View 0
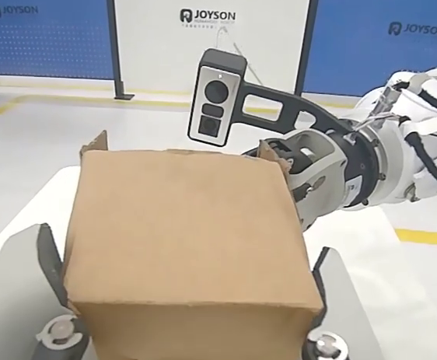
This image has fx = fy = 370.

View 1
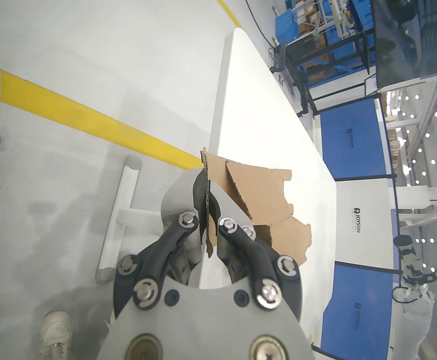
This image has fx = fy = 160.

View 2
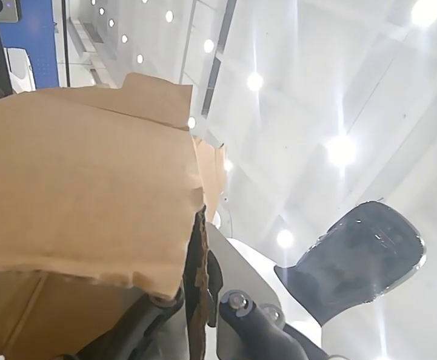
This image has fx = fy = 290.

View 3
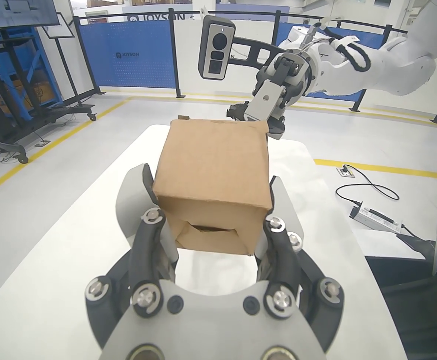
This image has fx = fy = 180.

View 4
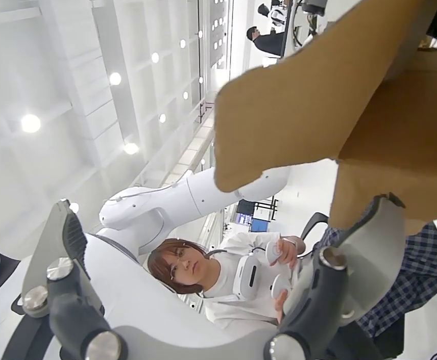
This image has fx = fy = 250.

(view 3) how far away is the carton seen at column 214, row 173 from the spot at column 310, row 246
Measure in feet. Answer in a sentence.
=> The distance from the spot at column 310, row 246 to the carton seen at column 214, row 173 is 1.0 feet.
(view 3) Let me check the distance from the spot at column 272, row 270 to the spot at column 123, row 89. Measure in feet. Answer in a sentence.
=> The Euclidean distance from the spot at column 272, row 270 to the spot at column 123, row 89 measures 13.0 feet.
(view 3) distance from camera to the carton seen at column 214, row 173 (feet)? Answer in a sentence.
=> The image puts the carton seen at column 214, row 173 at a depth of 0.3 feet.
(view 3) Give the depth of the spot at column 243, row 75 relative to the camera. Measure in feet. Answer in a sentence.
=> In camera coordinates, the spot at column 243, row 75 has a depth of 8.8 feet.
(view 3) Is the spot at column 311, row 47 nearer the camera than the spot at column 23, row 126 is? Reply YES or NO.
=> YES
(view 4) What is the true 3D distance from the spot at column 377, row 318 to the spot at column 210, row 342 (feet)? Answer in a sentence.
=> The spot at column 210, row 342 lies at a distance from the spot at column 377, row 318 of about 1.9 feet.
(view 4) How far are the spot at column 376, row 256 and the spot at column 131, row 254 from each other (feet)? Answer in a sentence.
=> Taking depth into account, the spot at column 376, row 256 and the spot at column 131, row 254 are 1.4 feet apart.
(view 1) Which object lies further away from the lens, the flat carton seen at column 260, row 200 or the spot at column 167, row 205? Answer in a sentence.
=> Looking at the flat carton seen at column 260, row 200 and the spot at column 167, row 205, the one further back is the flat carton seen at column 260, row 200.
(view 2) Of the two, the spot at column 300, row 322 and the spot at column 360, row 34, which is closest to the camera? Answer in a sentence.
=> Between the spot at column 360, row 34 and the spot at column 300, row 322, the nearer to the camera turns out to be the spot at column 300, row 322.
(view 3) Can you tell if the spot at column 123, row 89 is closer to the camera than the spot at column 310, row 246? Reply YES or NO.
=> NO
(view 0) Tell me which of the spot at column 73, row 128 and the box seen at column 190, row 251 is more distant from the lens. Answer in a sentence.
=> Between the spot at column 73, row 128 and the box seen at column 190, row 251, the one lying at greater depth is the spot at column 73, row 128.
